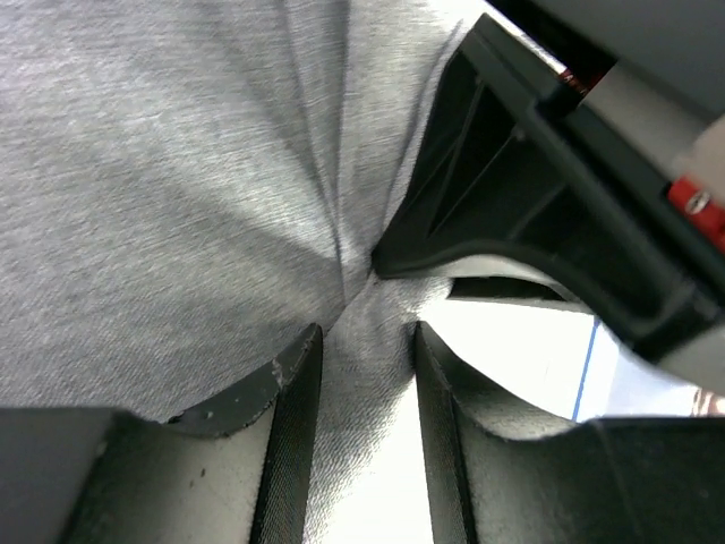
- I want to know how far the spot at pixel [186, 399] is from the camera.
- 12.4 centimetres
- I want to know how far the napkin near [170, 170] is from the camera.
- 11.4 centimetres
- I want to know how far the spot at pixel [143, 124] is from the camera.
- 10.8 centimetres
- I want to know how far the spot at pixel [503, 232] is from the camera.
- 9.4 centimetres
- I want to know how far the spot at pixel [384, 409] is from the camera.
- 16.5 centimetres
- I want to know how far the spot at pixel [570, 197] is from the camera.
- 8.0 centimetres
